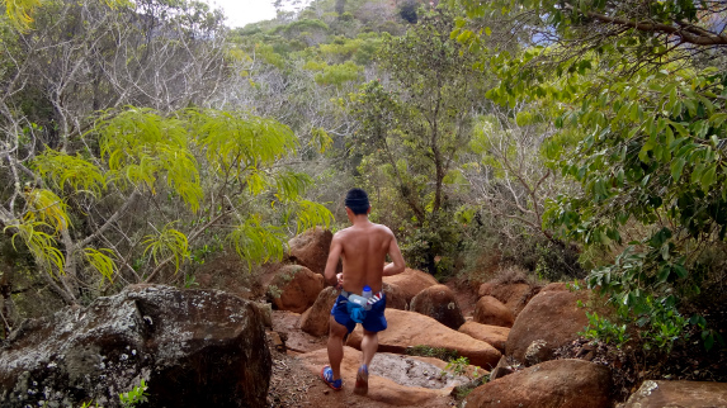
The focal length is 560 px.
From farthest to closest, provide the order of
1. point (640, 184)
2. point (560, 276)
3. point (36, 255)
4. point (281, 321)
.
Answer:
1. point (560, 276)
2. point (281, 321)
3. point (36, 255)
4. point (640, 184)

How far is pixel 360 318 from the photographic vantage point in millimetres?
4749

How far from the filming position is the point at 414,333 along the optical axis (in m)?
7.32

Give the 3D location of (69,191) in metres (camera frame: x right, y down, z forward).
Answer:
(-2.93, -0.12, 5.57)

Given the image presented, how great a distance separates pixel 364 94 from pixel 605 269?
361 inches

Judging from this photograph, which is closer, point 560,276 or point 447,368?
point 447,368

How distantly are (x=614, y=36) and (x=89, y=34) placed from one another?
5.69m

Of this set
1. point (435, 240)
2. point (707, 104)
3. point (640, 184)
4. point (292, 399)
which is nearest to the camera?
point (707, 104)

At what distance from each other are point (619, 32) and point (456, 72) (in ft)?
25.6

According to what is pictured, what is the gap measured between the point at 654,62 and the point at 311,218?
2687mm

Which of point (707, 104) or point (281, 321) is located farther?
point (281, 321)

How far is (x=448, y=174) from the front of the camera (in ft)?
40.1

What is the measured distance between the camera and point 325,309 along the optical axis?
815 cm

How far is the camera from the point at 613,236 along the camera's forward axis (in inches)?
121

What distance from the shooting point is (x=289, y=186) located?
4.27 meters

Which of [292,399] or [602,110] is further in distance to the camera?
[292,399]

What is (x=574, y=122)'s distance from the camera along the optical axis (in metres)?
3.19

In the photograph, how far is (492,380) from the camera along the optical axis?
4.40 m

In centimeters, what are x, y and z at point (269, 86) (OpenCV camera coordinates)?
(-246, -307, 1467)

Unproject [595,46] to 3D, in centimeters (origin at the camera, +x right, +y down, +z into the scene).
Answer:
(152, -103, 366)

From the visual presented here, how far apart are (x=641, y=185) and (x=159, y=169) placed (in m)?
3.08

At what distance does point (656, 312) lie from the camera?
3.31 m

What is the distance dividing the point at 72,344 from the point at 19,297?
2366 mm
